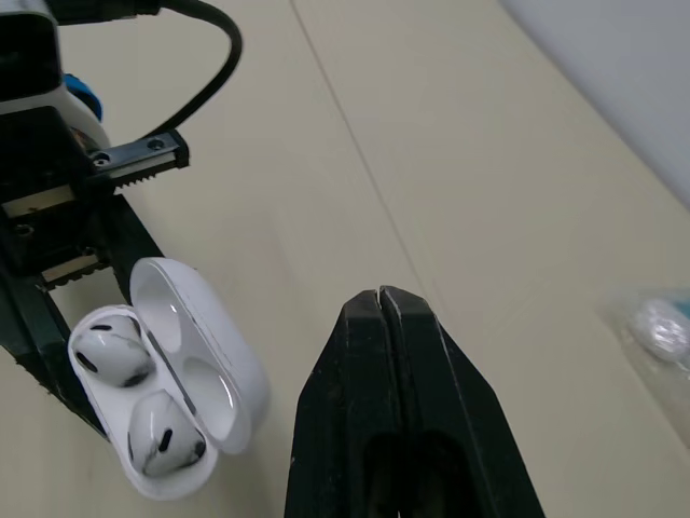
Q1. What's the camera depth reading for the surface at (55, 52)?
A1. roughly 11.8 centimetres

Q2. Which is at a greater distance from the camera, the surface at (391, 152) or the surface at (516, 22)?
A2. the surface at (516, 22)

Q3. How much farther from the viewer is the surface at (418, 240) than the surface at (51, 59)?
A3. roughly 22.3 centimetres

Q4. Based on this photo, what's the distance between the surface at (359, 247) and the surface at (418, 240)?
A4. roughly 5.3 centimetres

